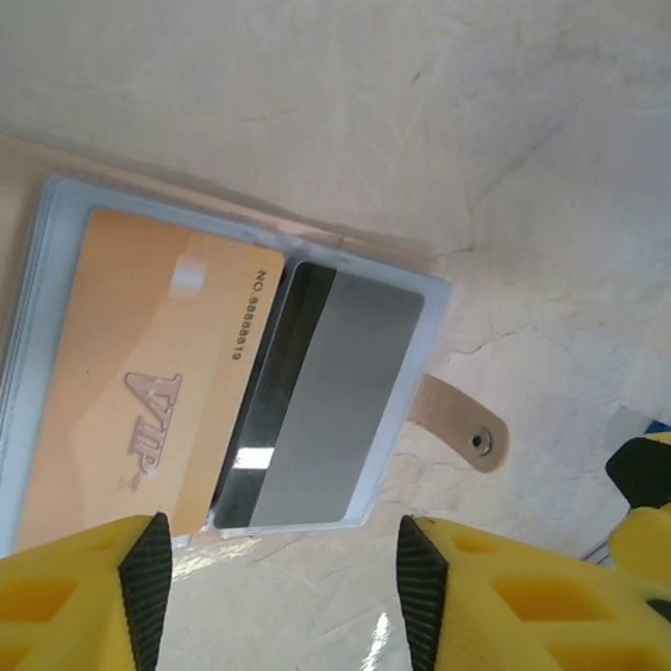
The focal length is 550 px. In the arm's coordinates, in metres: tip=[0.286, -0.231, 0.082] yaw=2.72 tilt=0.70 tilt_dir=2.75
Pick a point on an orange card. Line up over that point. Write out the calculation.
Orange card: pixel (134, 406)
Spot straight below the gripper: (130, 409)
Offset right in the image ≈ 0.001 m
Offset up in the image ≈ 0.000 m
Image right, in the arm's axes = (cos(yaw), sin(yaw)) = (cos(2.72), sin(2.72)) = (-0.912, 0.409)
Image up, in the arm's axes = (-sin(yaw), cos(yaw)) = (-0.409, -0.912)
Move = offset right × image right + offset up × image up = 0.001 × (-0.912, 0.409) + 0.000 × (-0.409, -0.912) = (-0.001, 0.000) m
Target = tip + move = (0.286, -0.231) + (-0.001, 0.000) = (0.285, -0.231) m
Length of the move = √((-0.001)² + 0.000²) = 0.001 m
Lined up already (within 0.02 m)? 0.001 < 0.02, so yes
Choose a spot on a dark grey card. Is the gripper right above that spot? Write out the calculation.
Dark grey card: pixel (330, 406)
Spot straight below the gripper: (130, 409)
Offset right in the image ≈ 0.066 m
Offset up in the image ≈ -0.026 m
Image right, in the arm's axes = (cos(yaw), sin(yaw)) = (cos(2.72), sin(2.72)) = (-0.912, 0.409)
Image up, in the arm's axes = (-sin(yaw), cos(yaw)) = (-0.409, -0.912)
Move = offset right × image right + offset up × image up = 0.066 × (-0.912, 0.409) + (-0.026) × (-0.409, -0.912) = (-0.050, 0.051) m
Target = tip + move = (0.286, -0.231) + (-0.050, 0.051) = (0.236, -0.180) m
Length of the move = √((-0.050)² + 0.051²) = 0.071 m
Lined up (within 0.02 m)? 0.071 ≥ 0.02, so no
